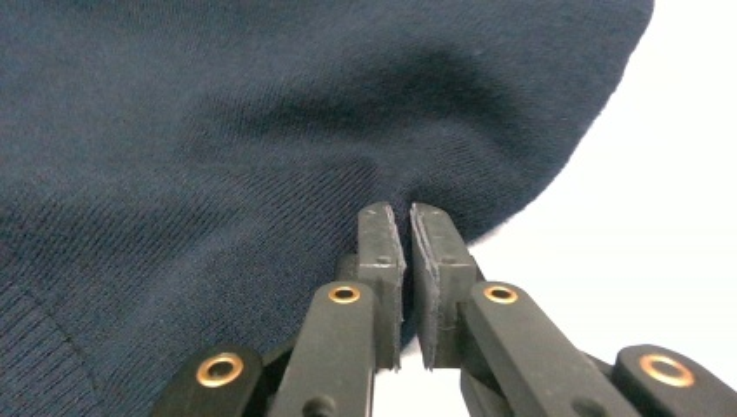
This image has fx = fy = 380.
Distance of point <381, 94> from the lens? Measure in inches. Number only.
4.8

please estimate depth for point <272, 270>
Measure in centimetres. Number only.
9.8

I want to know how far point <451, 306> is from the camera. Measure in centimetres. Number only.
7.5

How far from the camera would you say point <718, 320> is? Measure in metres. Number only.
0.125

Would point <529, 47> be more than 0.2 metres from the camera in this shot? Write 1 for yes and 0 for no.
0

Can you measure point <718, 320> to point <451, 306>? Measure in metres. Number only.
0.113

